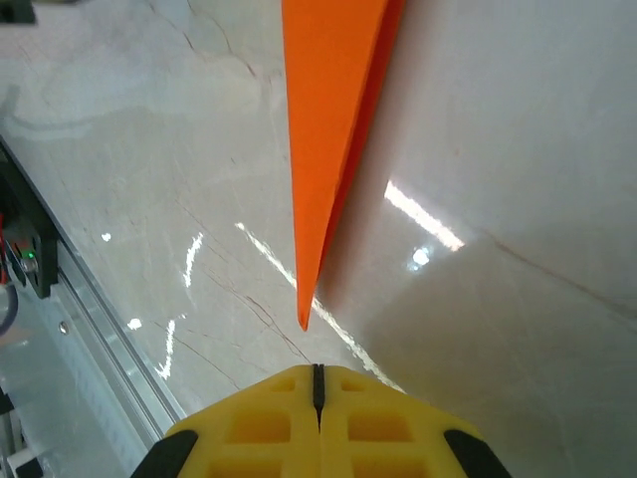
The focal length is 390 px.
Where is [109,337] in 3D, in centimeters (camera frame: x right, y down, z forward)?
(-12.0, 5.7, 22.8)

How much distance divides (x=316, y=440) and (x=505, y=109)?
0.062 metres

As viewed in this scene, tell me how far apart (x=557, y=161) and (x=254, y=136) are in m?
0.072

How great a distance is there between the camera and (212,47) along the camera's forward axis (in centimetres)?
10.8

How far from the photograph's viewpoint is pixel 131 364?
0.703ft

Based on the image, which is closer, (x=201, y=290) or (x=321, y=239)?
(x=321, y=239)

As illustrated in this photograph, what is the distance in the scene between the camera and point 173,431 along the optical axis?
64 mm

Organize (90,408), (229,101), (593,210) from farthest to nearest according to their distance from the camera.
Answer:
(90,408), (229,101), (593,210)

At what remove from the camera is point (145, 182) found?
0.152 meters

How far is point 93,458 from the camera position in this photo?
320 millimetres

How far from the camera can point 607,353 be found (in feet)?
0.207

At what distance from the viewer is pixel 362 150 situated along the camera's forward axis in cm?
8.4

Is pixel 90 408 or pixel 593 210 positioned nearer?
pixel 593 210

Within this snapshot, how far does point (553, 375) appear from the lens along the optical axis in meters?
0.069

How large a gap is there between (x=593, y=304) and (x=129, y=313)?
0.194 metres

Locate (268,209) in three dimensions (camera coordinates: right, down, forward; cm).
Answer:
(-1.3, -0.9, 10.9)

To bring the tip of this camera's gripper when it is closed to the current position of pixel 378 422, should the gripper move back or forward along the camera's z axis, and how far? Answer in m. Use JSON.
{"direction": "back", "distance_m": 0.023}

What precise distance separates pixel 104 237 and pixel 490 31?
0.192 m

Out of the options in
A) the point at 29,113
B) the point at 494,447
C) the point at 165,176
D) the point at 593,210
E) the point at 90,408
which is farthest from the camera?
the point at 90,408

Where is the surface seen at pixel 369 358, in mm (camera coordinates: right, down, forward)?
(14, 29, 97)

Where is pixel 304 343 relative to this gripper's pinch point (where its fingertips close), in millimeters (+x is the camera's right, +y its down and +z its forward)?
(-4, -5, 20)

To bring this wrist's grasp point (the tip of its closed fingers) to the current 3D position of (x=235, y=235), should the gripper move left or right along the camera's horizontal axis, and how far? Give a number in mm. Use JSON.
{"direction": "left", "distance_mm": 26}

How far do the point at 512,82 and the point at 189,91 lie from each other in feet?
0.305

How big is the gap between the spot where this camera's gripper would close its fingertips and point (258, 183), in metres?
0.056

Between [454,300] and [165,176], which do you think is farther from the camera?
[165,176]

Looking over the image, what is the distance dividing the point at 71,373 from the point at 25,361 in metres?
0.185

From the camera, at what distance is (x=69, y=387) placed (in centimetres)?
31.5
